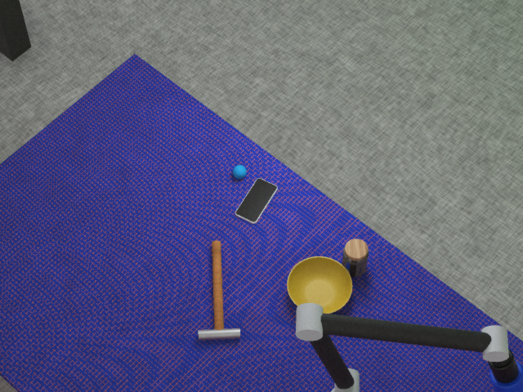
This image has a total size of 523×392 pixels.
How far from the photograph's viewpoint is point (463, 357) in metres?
2.998

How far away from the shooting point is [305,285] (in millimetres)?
3102

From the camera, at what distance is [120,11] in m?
4.708

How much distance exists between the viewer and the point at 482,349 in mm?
2591

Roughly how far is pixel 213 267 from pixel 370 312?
1.449ft

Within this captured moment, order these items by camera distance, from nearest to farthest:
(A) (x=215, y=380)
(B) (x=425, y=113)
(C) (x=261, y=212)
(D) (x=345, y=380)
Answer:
1. (D) (x=345, y=380)
2. (A) (x=215, y=380)
3. (C) (x=261, y=212)
4. (B) (x=425, y=113)

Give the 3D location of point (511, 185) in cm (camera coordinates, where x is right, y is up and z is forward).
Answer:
(93.6, 3.8, 426.9)

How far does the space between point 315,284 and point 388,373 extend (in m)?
0.316

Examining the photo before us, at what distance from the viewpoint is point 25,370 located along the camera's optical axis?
2972mm

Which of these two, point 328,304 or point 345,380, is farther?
point 328,304

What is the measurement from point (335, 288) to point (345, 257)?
0.323 feet

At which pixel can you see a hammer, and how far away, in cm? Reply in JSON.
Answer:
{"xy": [218, 302], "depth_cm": 305.0}

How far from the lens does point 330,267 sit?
3.108 meters

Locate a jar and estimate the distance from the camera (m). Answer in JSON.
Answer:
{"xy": [355, 257], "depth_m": 3.032}

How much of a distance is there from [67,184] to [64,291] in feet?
1.119

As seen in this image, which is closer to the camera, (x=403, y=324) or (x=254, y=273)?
(x=403, y=324)

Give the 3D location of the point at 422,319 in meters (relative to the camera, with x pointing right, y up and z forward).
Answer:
(0.430, -0.331, 3.054)

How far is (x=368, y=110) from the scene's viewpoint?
444.8 centimetres

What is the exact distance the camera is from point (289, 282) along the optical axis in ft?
10.067
